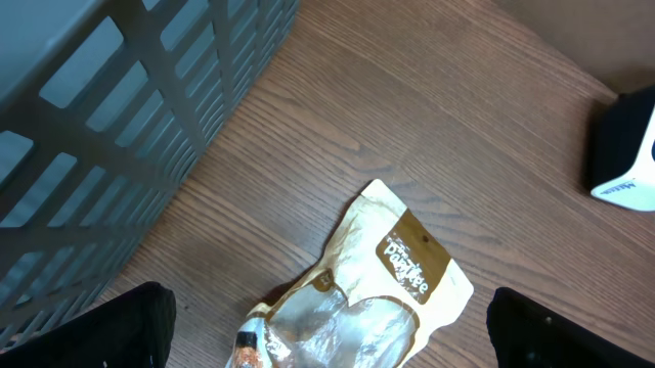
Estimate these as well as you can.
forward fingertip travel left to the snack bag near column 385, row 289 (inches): 6.0
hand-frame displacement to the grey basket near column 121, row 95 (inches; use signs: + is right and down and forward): -2.7, -2.0, 1.6
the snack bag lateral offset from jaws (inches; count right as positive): 2.0
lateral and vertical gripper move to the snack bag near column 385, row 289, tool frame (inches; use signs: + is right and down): 2.0, 5.5
